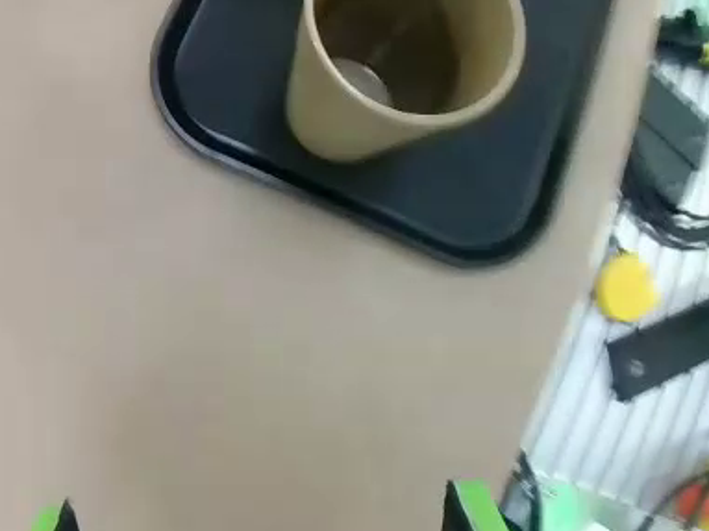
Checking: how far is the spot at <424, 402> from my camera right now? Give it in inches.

15.8 in or so.

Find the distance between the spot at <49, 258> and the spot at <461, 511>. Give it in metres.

It comes to 0.299 m.

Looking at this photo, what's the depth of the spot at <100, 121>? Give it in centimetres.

I'd say 35.9 cm.

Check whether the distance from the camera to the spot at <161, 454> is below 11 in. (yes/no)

no

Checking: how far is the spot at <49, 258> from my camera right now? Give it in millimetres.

It's about 350 mm away.

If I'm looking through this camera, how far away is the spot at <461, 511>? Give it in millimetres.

I'd say 129 mm.

